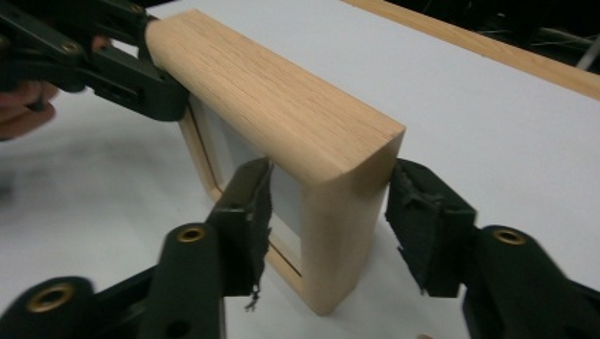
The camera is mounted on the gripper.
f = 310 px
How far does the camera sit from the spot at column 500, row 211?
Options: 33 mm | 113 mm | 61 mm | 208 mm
208 mm
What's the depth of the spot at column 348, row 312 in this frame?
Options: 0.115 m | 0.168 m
0.168 m
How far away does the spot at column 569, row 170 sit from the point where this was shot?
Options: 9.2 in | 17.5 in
9.2 in
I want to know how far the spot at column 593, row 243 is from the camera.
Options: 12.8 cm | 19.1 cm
19.1 cm
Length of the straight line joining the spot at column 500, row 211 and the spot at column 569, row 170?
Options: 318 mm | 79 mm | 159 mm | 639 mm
79 mm
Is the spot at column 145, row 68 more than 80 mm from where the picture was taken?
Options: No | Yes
Yes
